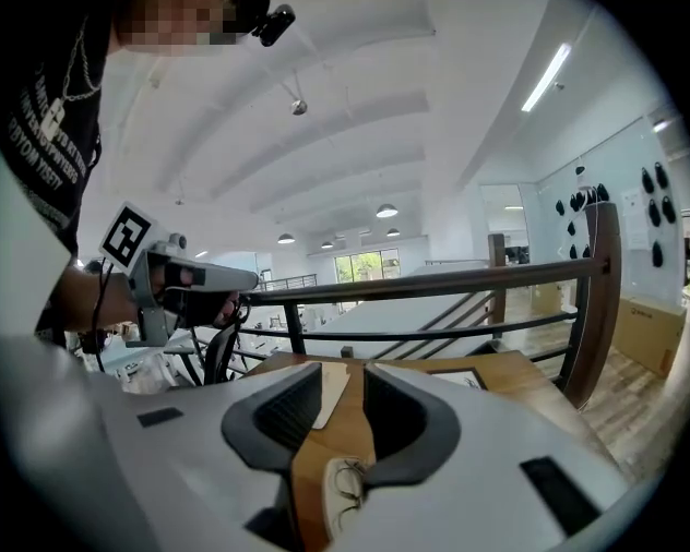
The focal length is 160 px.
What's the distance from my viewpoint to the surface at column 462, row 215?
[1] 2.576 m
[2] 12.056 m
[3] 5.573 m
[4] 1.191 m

[1] 2.576 m

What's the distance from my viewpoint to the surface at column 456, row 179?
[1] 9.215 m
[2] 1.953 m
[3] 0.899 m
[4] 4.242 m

[2] 1.953 m

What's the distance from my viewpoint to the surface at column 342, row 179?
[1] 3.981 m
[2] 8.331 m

[1] 3.981 m

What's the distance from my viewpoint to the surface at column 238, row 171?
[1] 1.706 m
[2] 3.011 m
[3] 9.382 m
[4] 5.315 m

[2] 3.011 m

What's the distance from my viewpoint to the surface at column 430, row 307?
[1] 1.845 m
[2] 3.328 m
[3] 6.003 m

[1] 1.845 m

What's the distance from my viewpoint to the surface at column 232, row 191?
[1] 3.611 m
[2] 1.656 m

[1] 3.611 m

